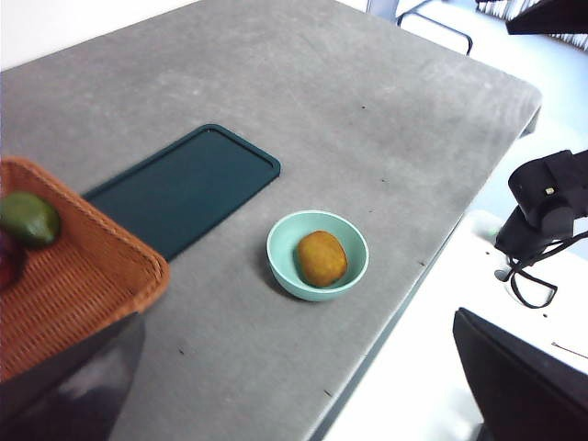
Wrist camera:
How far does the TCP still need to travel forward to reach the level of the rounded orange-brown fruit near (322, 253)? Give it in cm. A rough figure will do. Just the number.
35
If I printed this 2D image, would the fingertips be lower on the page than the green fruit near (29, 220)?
yes
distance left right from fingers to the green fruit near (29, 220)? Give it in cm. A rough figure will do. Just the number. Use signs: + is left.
30
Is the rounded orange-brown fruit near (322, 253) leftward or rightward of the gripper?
right
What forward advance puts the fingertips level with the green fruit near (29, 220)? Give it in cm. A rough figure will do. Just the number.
32
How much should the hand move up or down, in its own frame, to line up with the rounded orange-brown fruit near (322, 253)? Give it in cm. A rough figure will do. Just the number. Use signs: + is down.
14
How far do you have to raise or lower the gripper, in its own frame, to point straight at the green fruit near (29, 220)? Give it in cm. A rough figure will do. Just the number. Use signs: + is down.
9
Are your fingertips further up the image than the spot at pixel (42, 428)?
yes
